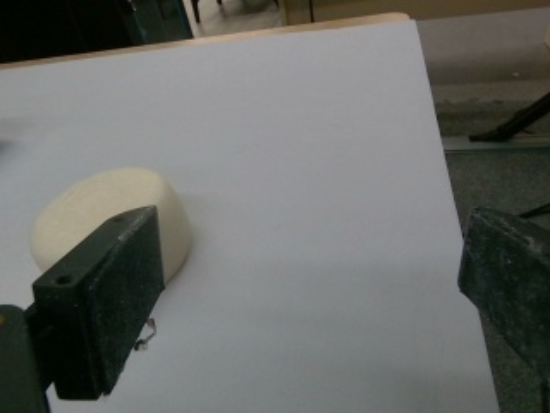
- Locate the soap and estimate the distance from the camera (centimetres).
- (98, 200), 17 cm
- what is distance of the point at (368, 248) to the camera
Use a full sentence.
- The point at (368, 248) lies at roughly 16 cm from the camera.
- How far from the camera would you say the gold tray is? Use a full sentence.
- This image doesn't seem to have a gold tray in it.
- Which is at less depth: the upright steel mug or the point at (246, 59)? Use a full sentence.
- I can't find the upright steel mug in this picture.
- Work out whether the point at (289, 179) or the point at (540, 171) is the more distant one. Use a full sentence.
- In terms of distance to the camera, between the point at (289, 179) and the point at (540, 171) the larger belongs to the point at (540, 171).
